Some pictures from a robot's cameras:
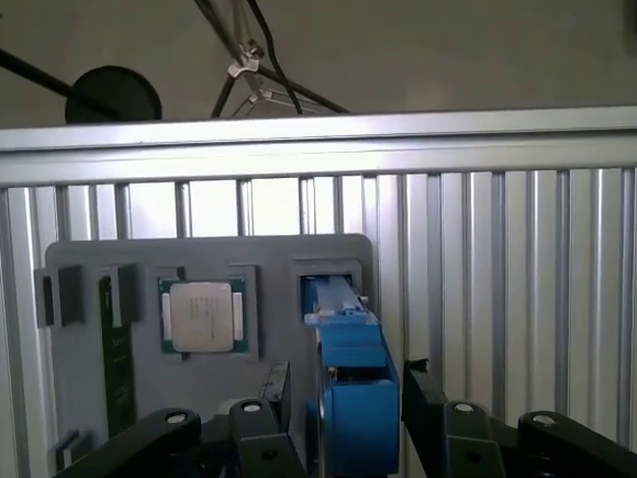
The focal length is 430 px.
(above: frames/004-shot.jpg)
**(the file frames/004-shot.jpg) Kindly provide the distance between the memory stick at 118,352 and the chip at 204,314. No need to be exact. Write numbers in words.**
Six centimetres.

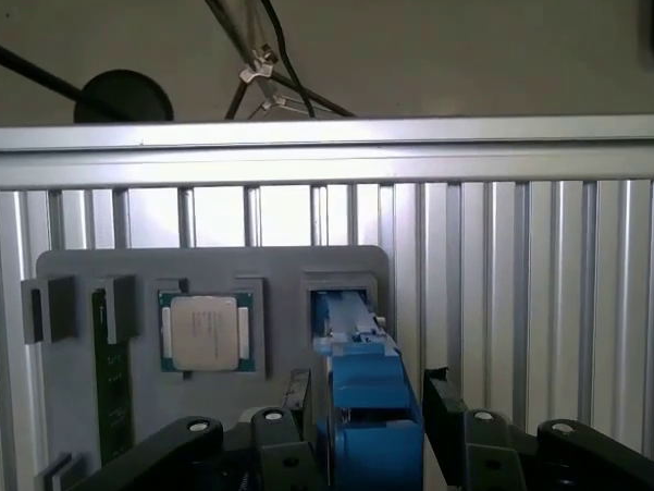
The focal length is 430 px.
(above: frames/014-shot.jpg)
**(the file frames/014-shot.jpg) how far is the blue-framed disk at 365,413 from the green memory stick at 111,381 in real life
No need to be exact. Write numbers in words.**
Eighteen centimetres.

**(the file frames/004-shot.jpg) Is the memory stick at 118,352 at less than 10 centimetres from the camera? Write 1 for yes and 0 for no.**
0

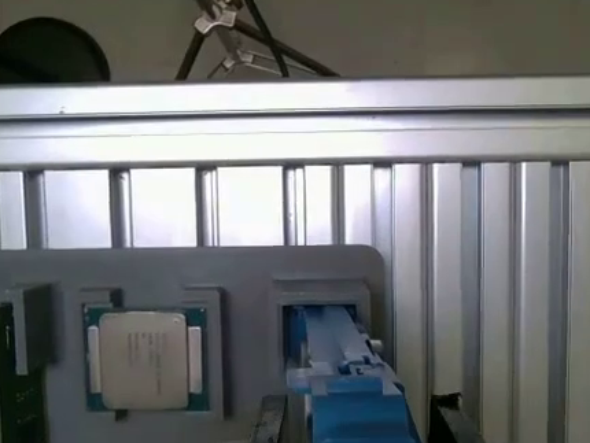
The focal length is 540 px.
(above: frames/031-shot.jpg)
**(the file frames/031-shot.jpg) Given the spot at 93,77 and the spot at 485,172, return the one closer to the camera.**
The spot at 485,172.

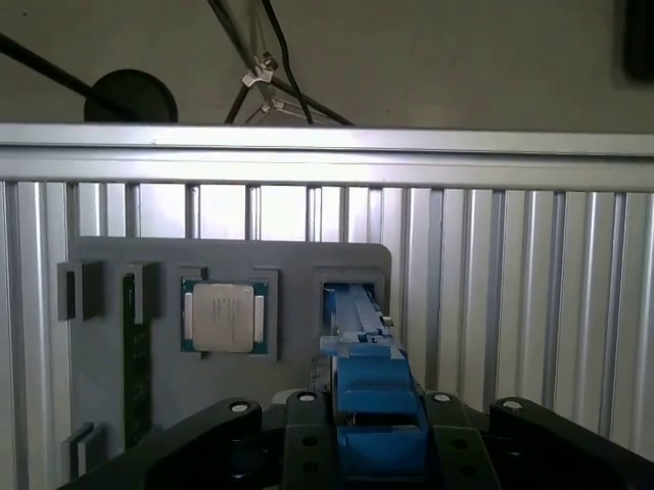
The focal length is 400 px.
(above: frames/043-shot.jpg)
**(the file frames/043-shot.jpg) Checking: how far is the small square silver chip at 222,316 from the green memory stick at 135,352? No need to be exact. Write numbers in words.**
Six centimetres.

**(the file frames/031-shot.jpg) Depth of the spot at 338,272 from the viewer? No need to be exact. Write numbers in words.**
Twenty-three centimetres.

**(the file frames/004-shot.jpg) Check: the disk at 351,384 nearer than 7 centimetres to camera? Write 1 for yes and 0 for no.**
0

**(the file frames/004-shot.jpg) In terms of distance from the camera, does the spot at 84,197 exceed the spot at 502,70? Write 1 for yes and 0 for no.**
0

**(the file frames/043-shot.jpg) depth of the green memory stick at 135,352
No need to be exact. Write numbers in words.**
Twenty-four centimetres.

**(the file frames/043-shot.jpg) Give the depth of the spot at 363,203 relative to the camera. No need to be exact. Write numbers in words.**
Twenty-six centimetres.

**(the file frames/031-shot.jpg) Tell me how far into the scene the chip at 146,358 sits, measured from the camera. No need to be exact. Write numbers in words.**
Twenty-three centimetres.

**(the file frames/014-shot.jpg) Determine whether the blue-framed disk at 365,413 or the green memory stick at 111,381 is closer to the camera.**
The blue-framed disk.

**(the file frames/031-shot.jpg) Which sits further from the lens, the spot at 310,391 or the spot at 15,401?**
The spot at 15,401.

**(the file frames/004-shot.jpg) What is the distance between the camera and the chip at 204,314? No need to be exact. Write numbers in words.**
Twenty-five centimetres.

